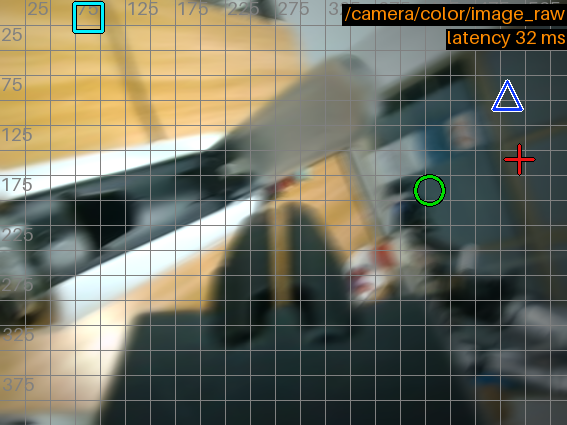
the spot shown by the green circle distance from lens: 3.03 meters
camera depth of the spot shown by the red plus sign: 2.64 meters
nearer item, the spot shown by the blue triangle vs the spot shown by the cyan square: the spot shown by the cyan square
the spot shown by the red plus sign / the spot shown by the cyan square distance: 3.01 meters
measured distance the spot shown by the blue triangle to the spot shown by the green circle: 0.88 meters
